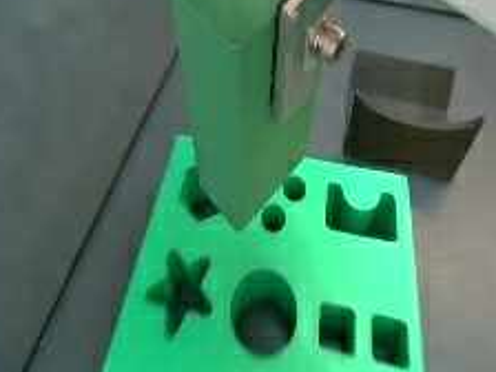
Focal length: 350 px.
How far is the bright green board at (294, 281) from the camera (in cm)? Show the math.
Physical size ≈ 23.0 cm
Edge pixels: (133, 281), (415, 281)
Size in pixels = 415 − 133 = 282 px
Distance from the camera = focal length × physical size / size in pixels = 350 × 23.0 / 282 = 28.5 cm
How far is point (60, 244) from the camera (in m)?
0.340
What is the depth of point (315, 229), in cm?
30.4
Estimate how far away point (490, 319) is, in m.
0.309
